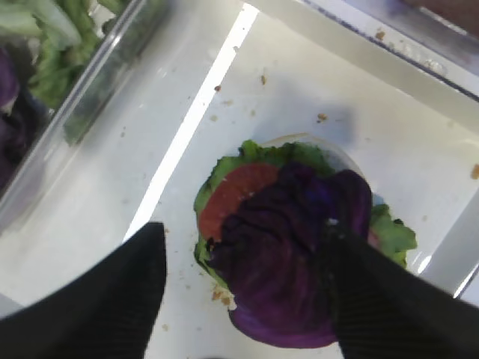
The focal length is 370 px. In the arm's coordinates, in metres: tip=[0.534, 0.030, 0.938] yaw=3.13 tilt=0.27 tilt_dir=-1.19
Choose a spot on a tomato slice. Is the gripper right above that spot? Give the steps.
Tomato slice: at (236, 194)
Going straight down, the gripper lands at: (253, 208)
Gap right in the image ~ -0.010 m
Gap up in the image ~ 0.003 m
Image right, in the arm's axes = (cos(yaw), sin(yaw)) = (cos(3.13), sin(3.13)) = (-1.000, 0.012)
Image up, in the arm's axes = (-sin(yaw), cos(yaw)) = (-0.012, -1.000)
Move = gap right * image right + gap up * image up = -0.010 * (-1.000, 0.012) + 0.003 * (-0.012, -1.000) = (0.010, -0.003) m
Goal = tip + move = (0.534, 0.030) + (0.010, -0.003) = (0.544, 0.027) m
Distance to move = sqrt(0.010**2 + (-0.003)**2) = 0.010 m
Lined up (within 0.02 m)? 0.010 < 0.02, so yes
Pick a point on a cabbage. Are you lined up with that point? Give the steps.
Cabbage: at (293, 254)
Going straight down, the gripper lands at: (253, 208)
Gap right in the image ~ 0.018 m
Gap up in the image ~ -0.016 m
Image right, in the arm's axes = (cos(yaw), sin(yaw)) = (cos(3.13), sin(3.13)) = (-1.000, 0.012)
Image up, in the arm's axes = (-sin(yaw), cos(yaw)) = (-0.012, -1.000)
Move = gap right * image right + gap up * image up = 0.018 * (-1.000, 0.012) + (-0.016) * (-0.012, -1.000) = (-0.018, 0.016) m
Goal = tip + move = (0.534, 0.030) + (-0.018, 0.016) = (0.516, 0.046) m
Distance to move = sqrt((-0.018)**2 + 0.016**2) = 0.024 m
Lined up (within 0.02 m)? 0.024 >= 0.02, so no
